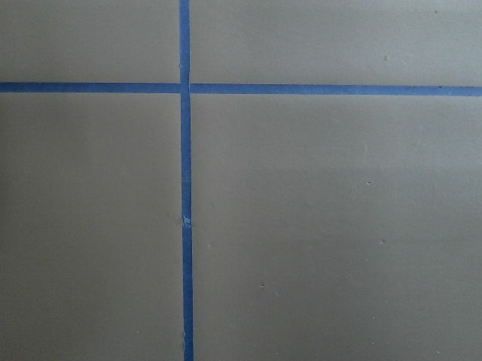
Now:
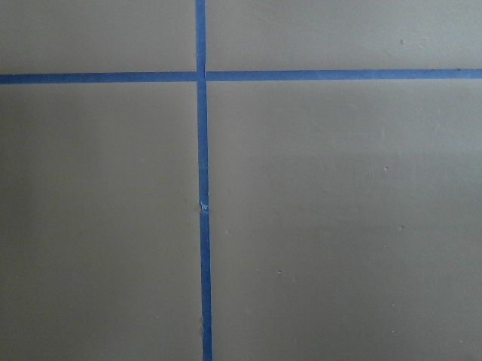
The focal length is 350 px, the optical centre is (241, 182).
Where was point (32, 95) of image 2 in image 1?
[8, 105]
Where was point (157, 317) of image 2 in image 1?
[137, 331]
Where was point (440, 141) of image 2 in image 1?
[421, 156]
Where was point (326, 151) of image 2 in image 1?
[310, 165]
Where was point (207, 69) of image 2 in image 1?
[191, 81]
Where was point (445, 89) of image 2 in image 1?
[427, 105]
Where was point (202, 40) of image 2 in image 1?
[187, 51]
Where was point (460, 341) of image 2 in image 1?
[437, 352]
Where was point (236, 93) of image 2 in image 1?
[220, 106]
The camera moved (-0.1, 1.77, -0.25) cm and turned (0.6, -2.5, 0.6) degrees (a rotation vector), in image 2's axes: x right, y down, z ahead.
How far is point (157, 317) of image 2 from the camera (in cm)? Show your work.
Match in image 1: (137, 331)
Lens distortion: small
Corrected for the turn = (137, 331) rotated by (-0.6, 2.5, -0.6) degrees = (155, 335)
Shift in y = 335 − 317 = 18 px
Pixels from centre = 335 − 182 = 153 px
Depth = (focal length × move down − pixels from centre × move ahead) / shift = (350 × 1.77 − 153 × (-0.25)) / 18 = (619.5 − (-38.25)) / 18 = 657.75 / 18 = 36.5 cm
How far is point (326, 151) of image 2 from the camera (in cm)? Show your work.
Match in image 1: (310, 165)
Lens distortion: small
Corrected for the turn = (310, 165) rotated by (-0.6, 2.5, -0.6) degrees = (326, 168)
Shift in y = 168 − 151 = 17 px
Pixels from centre = 168 − 182 = -14 px
Depth = (focal length × move down − pixels from centre × move ahead) / shift = (350 × 1.77 − (-14) × (-0.25)) / 17 = (619.5 − 3.5) / 17 = 616 / 17 = 36.2 cm
